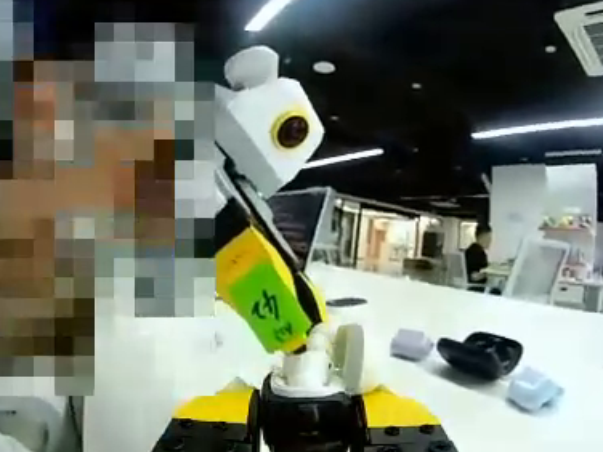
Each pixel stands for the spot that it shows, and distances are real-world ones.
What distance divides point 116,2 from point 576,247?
535.6 centimetres

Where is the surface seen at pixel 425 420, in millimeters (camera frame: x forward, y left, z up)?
(78, -34, -54)

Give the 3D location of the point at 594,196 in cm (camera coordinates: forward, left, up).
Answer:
(282.2, -337.1, 36.2)

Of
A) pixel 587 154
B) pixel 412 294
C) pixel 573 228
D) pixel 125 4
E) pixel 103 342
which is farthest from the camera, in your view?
pixel 587 154

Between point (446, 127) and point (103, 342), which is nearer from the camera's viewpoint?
point (103, 342)

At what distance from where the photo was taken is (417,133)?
4.43 m

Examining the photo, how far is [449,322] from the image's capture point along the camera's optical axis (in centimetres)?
62.0

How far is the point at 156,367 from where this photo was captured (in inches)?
11.56

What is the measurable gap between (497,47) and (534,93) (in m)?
0.85

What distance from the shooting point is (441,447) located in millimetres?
63

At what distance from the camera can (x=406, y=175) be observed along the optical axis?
17.809 ft

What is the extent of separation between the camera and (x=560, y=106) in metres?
2.67

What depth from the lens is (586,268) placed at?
2.71 meters

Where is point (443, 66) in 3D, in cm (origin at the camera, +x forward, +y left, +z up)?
(276.6, -133.7, 152.8)

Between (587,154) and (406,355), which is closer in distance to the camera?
(406,355)

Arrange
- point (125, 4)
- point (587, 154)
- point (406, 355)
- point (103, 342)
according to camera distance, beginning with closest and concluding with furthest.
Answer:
1. point (103, 342)
2. point (406, 355)
3. point (125, 4)
4. point (587, 154)

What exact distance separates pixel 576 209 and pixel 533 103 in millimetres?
1349

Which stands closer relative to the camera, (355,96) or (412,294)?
(412,294)

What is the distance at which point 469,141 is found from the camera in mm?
4303

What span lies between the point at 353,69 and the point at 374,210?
268.5cm

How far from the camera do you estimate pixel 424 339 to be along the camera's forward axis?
401mm

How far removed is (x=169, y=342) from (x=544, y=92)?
3704 mm

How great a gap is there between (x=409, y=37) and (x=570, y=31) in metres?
1.38
